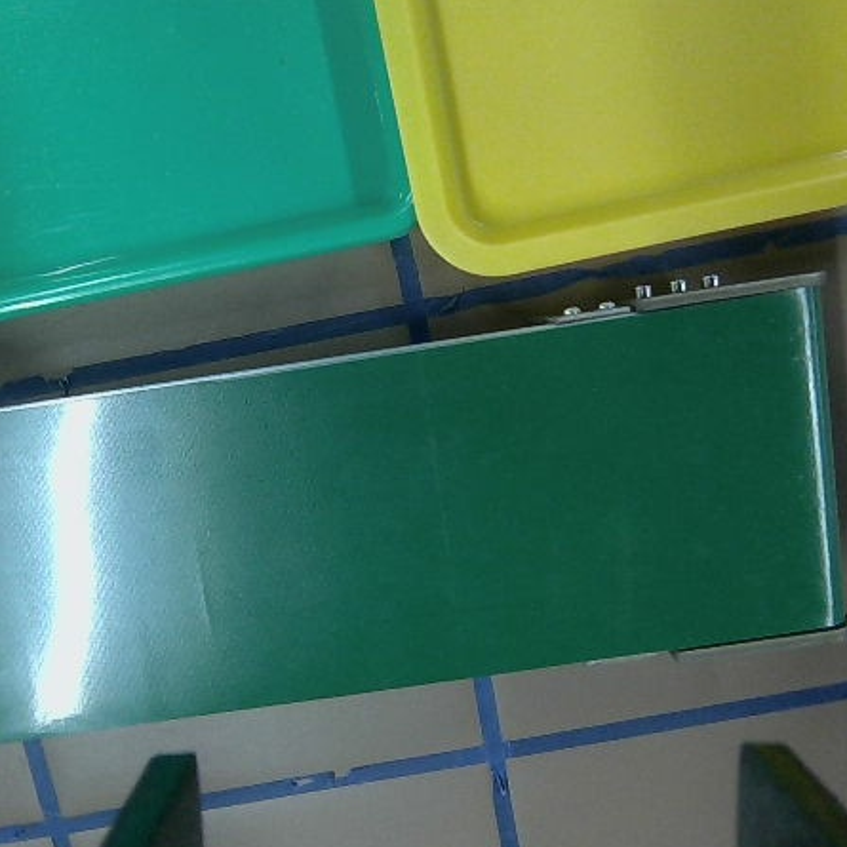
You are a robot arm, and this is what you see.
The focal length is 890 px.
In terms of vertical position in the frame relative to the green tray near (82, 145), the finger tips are further down.
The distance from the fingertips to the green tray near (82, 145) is 373 mm.
